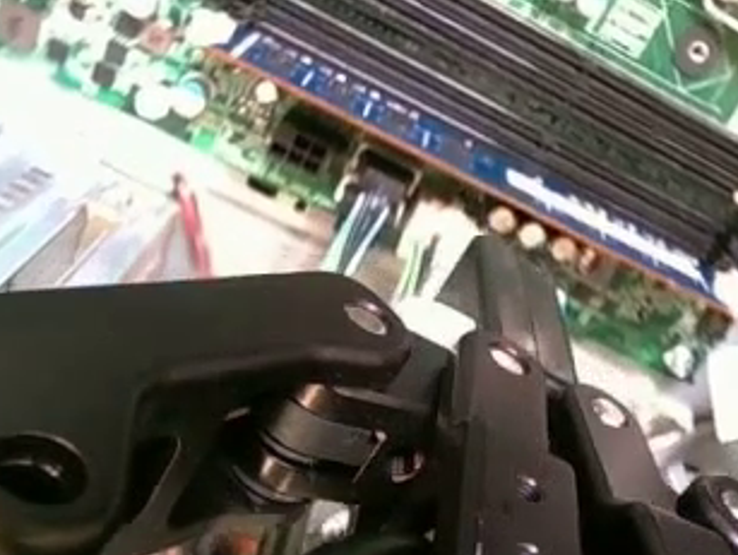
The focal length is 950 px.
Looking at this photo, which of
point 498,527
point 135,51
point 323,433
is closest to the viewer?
point 498,527

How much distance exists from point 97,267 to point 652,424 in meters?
0.158

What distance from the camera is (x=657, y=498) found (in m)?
0.109

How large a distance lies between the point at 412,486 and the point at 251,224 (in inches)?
6.78

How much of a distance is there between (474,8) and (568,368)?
4.58 inches

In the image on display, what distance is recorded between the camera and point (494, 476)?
0.093 meters

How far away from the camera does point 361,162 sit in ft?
0.774

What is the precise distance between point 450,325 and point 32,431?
0.255ft

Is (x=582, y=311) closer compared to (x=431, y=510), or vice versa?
(x=431, y=510)

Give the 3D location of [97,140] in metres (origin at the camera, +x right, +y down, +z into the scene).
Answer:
(-0.072, -0.036, 0.264)

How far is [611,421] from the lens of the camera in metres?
0.129

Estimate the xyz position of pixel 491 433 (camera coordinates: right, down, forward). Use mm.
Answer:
(13, 17, 102)

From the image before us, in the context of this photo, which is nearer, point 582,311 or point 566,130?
point 566,130

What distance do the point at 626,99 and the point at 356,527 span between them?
15.4 centimetres

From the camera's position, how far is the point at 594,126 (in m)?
0.234

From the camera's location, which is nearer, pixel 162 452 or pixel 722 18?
pixel 162 452

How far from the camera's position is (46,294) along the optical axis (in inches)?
3.46

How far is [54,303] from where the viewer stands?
0.287 feet

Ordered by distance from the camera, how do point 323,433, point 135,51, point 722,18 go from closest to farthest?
point 323,433, point 722,18, point 135,51

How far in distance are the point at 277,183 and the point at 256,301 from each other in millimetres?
153

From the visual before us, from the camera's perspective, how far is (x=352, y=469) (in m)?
0.113

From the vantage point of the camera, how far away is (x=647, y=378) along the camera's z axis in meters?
0.272

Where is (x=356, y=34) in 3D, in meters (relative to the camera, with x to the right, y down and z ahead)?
(-0.002, -0.057, 0.230)
